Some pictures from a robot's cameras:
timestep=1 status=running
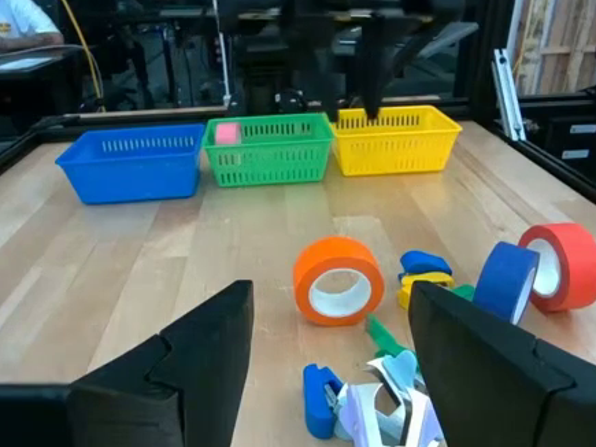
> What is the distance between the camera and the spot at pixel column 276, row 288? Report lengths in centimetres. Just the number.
35.7
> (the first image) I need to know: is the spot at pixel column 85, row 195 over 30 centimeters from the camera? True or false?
true
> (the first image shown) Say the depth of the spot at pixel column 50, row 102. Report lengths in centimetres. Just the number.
201.0
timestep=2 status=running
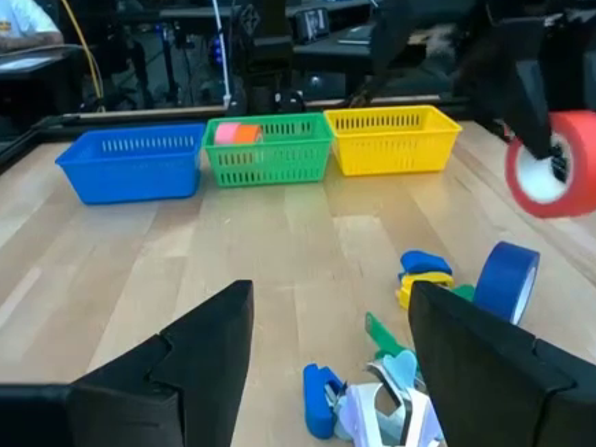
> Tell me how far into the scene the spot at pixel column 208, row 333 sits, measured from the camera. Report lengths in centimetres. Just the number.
7.4
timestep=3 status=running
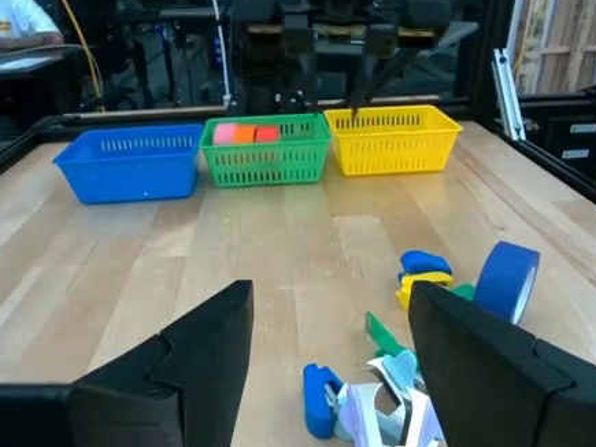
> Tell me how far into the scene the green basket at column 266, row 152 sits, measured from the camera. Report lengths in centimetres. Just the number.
49.8
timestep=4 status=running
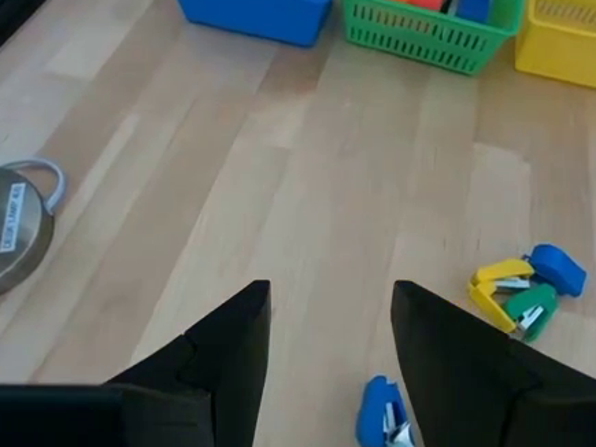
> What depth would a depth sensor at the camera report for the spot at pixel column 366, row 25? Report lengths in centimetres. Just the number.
39.7
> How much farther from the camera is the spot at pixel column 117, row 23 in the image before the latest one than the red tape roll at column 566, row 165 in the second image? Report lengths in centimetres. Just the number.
243.6
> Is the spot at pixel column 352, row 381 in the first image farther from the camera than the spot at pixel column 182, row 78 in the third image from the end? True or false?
false
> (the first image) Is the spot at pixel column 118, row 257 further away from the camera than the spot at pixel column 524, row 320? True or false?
true
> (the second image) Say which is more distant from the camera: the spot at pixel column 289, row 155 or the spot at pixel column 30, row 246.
spot at pixel column 289, row 155
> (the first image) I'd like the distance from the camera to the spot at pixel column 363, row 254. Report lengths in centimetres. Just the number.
29.1
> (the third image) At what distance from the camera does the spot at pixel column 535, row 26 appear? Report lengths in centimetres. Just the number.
298.3
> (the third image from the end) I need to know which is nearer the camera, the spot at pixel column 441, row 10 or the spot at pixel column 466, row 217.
spot at pixel column 441, row 10
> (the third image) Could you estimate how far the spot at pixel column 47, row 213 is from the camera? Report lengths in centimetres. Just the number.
48.8
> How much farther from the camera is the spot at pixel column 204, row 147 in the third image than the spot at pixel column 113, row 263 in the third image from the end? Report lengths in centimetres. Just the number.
9.8
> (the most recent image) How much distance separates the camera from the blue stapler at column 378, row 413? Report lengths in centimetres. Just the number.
24.3
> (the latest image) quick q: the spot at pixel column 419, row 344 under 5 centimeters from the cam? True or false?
false
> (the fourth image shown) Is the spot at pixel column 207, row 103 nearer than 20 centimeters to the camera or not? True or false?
false
